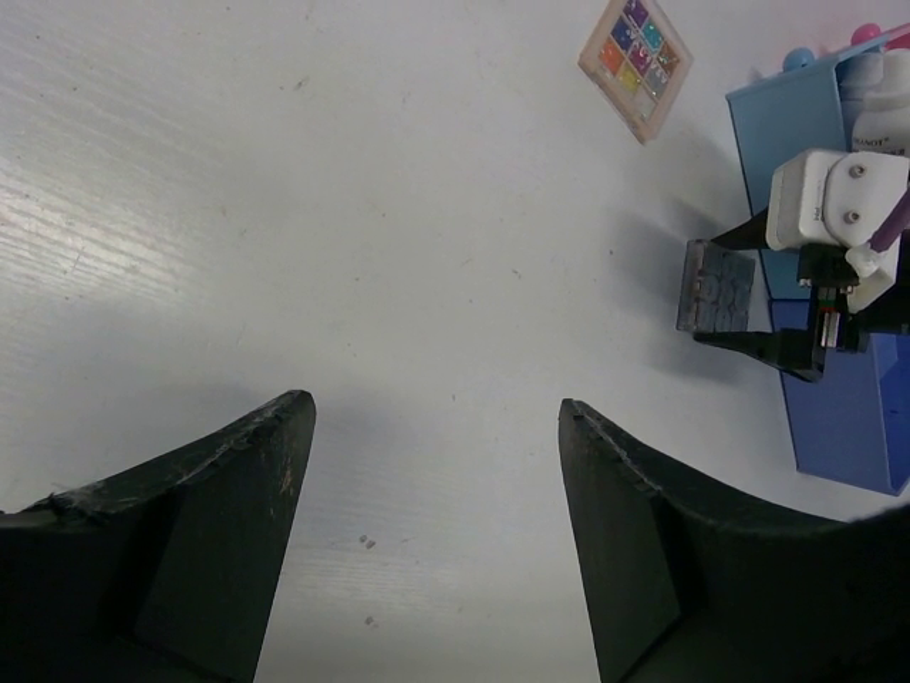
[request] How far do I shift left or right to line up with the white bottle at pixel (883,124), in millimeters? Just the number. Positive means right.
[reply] 265
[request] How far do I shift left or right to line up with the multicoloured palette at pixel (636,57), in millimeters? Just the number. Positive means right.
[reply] 117
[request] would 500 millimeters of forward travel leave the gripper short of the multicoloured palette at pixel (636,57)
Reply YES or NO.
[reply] NO
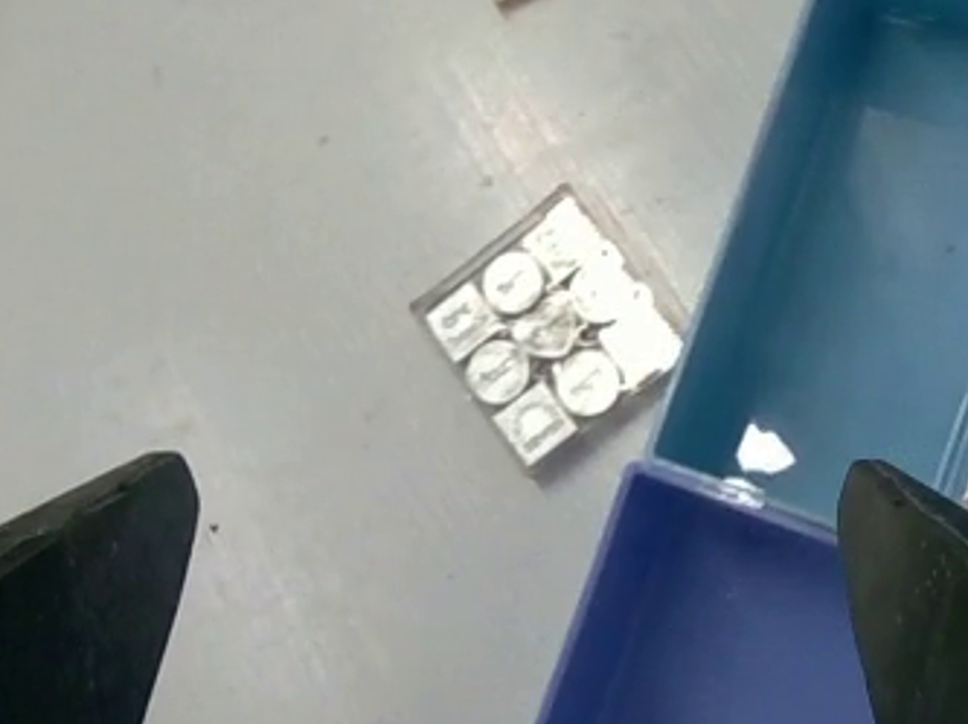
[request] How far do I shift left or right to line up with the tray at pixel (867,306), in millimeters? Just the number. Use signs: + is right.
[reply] 97
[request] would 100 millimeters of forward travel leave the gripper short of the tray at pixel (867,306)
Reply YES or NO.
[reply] YES
